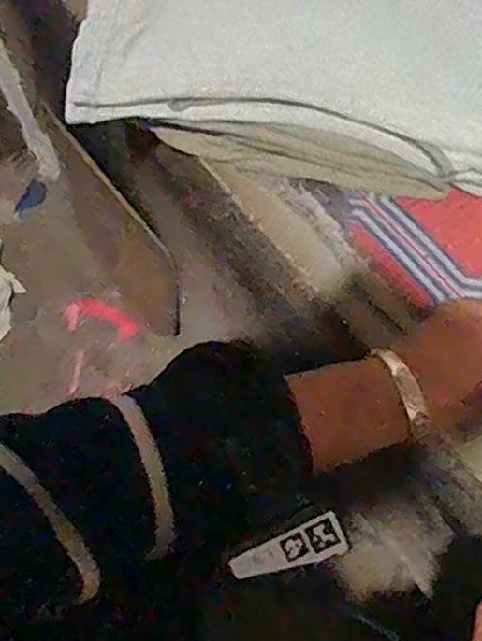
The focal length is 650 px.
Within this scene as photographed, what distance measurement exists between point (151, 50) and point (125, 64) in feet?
0.07

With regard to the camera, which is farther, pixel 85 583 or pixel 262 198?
pixel 262 198

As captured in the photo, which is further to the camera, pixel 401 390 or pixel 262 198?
pixel 262 198

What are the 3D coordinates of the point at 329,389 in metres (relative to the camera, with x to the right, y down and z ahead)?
(0.050, 0.039, 0.367)

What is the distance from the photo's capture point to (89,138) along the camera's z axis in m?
0.80

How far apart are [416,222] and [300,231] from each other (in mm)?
88

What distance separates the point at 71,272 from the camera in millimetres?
1132

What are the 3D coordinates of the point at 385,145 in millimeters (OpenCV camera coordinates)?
(106, -129, 494)

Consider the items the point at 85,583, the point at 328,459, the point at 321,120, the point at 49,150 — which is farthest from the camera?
the point at 49,150

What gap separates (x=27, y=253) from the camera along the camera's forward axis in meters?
1.15

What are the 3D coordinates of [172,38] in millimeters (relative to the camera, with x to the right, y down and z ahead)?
(-50, -206, 486)

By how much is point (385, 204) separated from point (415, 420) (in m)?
0.21

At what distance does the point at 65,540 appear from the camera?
30.9 cm

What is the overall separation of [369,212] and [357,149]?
0.05 metres

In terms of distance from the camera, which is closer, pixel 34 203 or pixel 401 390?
pixel 401 390

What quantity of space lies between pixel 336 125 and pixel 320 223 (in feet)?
0.24

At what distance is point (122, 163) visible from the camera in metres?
0.84

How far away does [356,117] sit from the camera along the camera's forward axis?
0.48 meters

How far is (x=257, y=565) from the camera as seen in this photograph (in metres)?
0.34

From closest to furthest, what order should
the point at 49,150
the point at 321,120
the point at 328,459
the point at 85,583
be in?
1. the point at 85,583
2. the point at 328,459
3. the point at 321,120
4. the point at 49,150

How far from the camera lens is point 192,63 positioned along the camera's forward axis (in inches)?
18.78

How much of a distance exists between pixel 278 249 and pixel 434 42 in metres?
0.20

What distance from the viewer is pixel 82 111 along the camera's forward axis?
0.51 metres
